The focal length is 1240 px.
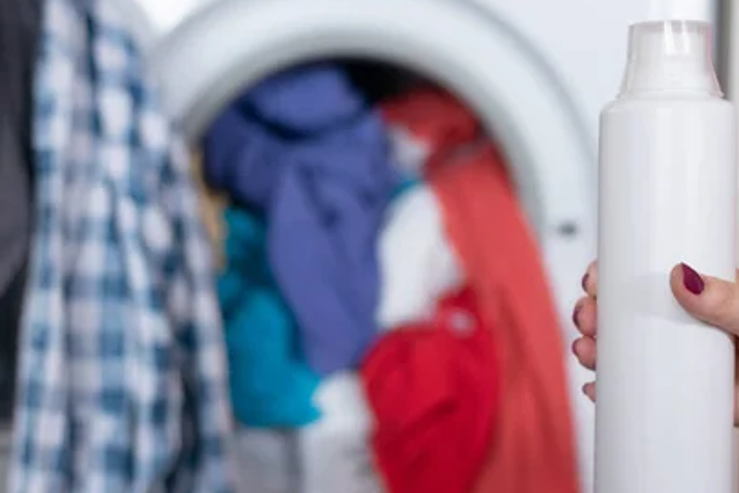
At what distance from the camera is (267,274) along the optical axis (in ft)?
3.73

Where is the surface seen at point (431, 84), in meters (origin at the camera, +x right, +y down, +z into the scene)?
(0.06, -0.16, 1.21)

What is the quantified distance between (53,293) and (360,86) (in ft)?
1.68

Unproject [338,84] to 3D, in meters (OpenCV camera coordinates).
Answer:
(-0.03, -0.15, 1.12)

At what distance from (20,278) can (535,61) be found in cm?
45

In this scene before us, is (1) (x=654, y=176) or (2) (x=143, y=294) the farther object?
(2) (x=143, y=294)

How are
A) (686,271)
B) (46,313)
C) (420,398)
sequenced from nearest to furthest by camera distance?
(686,271) → (46,313) → (420,398)

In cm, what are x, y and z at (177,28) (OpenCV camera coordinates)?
(-16, -18, 104)

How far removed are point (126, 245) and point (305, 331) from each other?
0.23m

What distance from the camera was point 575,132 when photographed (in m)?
1.03

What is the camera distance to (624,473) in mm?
621

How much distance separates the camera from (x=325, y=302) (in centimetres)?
106

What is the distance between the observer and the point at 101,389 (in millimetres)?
901

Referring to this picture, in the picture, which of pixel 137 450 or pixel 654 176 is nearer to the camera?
pixel 654 176

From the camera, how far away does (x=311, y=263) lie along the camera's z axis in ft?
3.51

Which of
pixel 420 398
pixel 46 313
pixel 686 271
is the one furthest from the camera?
pixel 420 398

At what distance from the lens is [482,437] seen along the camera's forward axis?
1047 mm

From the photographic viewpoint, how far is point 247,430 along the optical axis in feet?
3.62

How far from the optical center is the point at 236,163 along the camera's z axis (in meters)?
1.13

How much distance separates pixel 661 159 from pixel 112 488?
497 millimetres

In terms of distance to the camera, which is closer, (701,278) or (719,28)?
(701,278)

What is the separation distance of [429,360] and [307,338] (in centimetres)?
11

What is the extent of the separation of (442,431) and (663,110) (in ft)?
1.66
